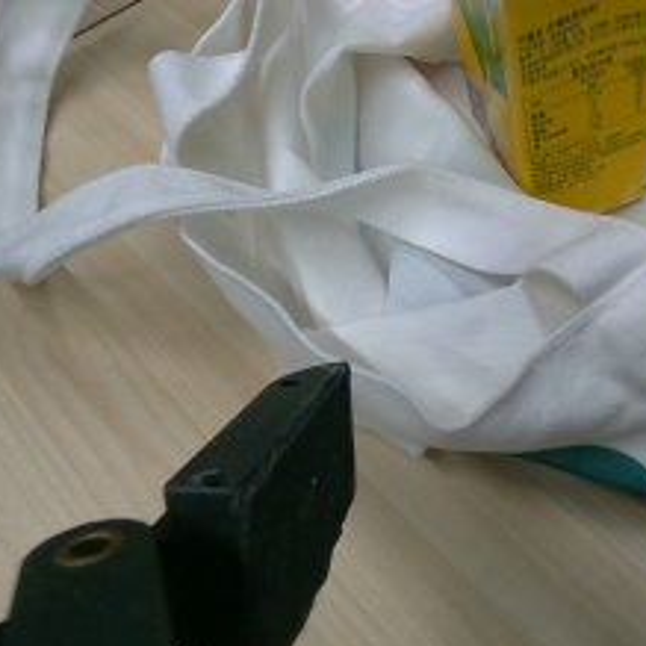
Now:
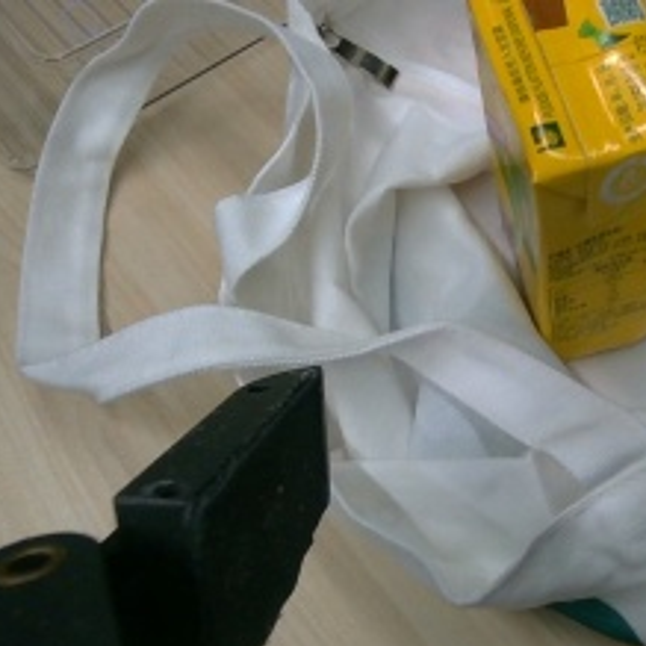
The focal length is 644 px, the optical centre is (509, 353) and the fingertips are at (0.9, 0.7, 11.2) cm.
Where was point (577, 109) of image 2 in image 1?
out of view
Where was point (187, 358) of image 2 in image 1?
[123, 210]
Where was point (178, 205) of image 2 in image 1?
[123, 122]
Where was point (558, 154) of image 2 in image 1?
out of view
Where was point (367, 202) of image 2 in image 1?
[322, 65]
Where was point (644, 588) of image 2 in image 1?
out of view
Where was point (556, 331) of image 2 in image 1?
[537, 176]
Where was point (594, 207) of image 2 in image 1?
out of view
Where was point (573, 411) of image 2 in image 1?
[563, 232]
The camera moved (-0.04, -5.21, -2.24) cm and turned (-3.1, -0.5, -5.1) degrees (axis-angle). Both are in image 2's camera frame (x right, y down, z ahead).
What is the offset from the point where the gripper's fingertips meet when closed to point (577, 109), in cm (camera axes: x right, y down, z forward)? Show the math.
Match in image 1: out of view, so can't triangulate
Depth by eye ≈ 13.5 cm
Right of the camera = (x − centre x) × depth ÷ focal length = (577 − 509) × 13.5 ÷ 644 = 1.4 cm
Down from the camera = (y − centre y) × depth ÷ focal length = (109 − 353) × 13.5 ÷ 644 = -5.1 cm
Offset = (right, down, depth) − fingertips = (1.4, -5.1, 13.5) − (0.9, 0.7, 11.2) = (0.5, -5.8, 2.3) cm
Between the fingers? no
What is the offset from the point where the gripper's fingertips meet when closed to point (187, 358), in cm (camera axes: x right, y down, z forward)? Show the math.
Match in image 1: (123, 210)
Lens distortion: small
With the camera's turn undone = (123, 210) rotated by (3.1, 0.5, 5.1) degrees = (141, 140)
Shift in y = 140 − 358 = -218 px
Pixels from centre = 140 − 353 = -213 px
Depth = (focal length × move down − pixels from centre × move ahead) ÷ shift = (644 × (-5.21) − (-213) × (-2.24)) ÷ (-218) = (-3355.24 − 477.12) ÷ (-218) = -3832.36 ÷ (-218) = 17.6 cm
Right of the camera = (x − centre x) × depth ÷ focal length = (187 − 509) × 17.6 ÷ 644 = -8.8 cm
Down from the camera = (y − centre y) × depth ÷ focal length = (358 − 353) × 17.6 ÷ 644 = 0.1 cm
Offset = (right, down, depth) − fingertips = (-8.8, 0.1, 17.6) − (0.9, 0.7, 11.2) = (-9.7, -0.6, 6.4) cm
Between the fingers? no
